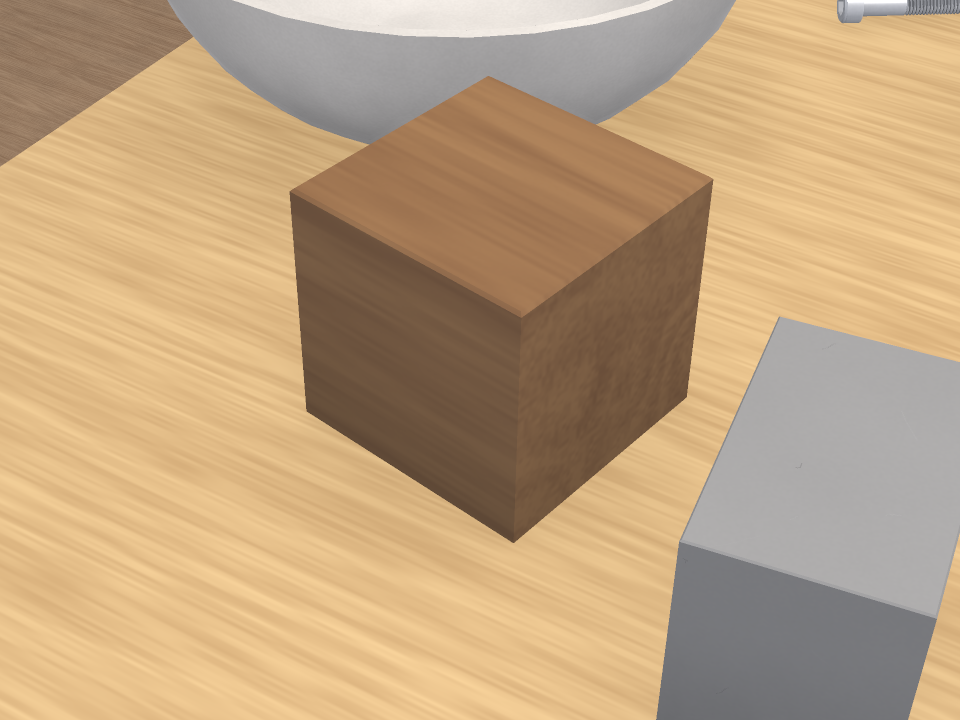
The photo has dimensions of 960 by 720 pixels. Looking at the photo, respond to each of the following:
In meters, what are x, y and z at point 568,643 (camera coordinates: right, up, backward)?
(0.015, -0.049, -0.286)

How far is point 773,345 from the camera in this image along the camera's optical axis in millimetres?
267

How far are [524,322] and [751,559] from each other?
61 mm

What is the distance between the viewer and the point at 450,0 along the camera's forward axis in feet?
1.491

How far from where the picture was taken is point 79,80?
2.026 meters

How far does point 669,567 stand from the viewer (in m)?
0.300

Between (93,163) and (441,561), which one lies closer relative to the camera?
(441,561)

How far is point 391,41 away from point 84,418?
0.325 feet

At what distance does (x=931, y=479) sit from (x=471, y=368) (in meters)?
0.082

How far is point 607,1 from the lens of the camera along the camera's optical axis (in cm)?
44.3

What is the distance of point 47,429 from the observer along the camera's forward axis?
32.6cm

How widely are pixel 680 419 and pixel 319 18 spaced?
11.2 centimetres

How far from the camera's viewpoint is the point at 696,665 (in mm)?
248

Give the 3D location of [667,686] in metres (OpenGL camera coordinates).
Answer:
(0.029, -0.050, -0.254)

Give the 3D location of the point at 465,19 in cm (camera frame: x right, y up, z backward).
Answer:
(-0.4, 9.3, -44.8)

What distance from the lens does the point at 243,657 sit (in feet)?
0.927

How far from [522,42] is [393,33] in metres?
0.027

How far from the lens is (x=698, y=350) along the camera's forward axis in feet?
1.139

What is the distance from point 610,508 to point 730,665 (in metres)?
0.070

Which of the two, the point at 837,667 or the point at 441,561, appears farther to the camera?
the point at 441,561

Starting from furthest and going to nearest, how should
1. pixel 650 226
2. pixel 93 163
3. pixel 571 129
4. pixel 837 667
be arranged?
pixel 93 163, pixel 571 129, pixel 650 226, pixel 837 667

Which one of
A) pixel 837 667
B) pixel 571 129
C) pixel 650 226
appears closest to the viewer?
pixel 837 667

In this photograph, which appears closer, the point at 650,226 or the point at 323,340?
the point at 650,226
